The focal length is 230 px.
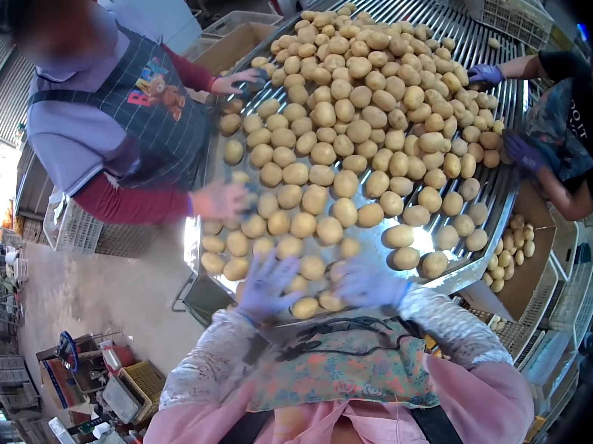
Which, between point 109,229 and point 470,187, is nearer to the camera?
point 470,187

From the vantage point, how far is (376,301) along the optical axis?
0.436 m

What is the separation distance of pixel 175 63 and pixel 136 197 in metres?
0.416

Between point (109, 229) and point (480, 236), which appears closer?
point (480, 236)

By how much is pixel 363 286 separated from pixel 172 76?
2.094ft

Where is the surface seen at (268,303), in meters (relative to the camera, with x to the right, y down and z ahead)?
(-0.059, 0.177, 0.484)

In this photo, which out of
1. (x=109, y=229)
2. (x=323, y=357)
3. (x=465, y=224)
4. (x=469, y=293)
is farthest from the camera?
(x=109, y=229)

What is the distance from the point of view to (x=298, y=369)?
265 millimetres

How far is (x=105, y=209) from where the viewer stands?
354mm

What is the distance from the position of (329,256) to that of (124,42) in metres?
0.704

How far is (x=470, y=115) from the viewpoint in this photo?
482 millimetres

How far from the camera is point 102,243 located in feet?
3.546

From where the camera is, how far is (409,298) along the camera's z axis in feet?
1.314

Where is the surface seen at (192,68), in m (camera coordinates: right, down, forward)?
(-0.295, -0.446, 0.518)

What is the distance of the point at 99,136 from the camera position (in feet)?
0.984

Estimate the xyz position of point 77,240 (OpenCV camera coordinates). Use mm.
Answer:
(-1180, 115, 841)

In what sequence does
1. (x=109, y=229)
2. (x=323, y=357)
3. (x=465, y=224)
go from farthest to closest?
(x=109, y=229), (x=465, y=224), (x=323, y=357)

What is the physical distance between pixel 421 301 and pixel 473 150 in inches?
17.83

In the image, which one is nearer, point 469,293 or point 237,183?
point 237,183

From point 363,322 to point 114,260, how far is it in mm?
2004

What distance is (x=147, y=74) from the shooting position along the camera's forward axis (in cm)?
34.3

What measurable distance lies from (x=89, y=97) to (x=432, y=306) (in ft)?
2.504

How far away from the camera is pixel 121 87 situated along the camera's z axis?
30.0 cm
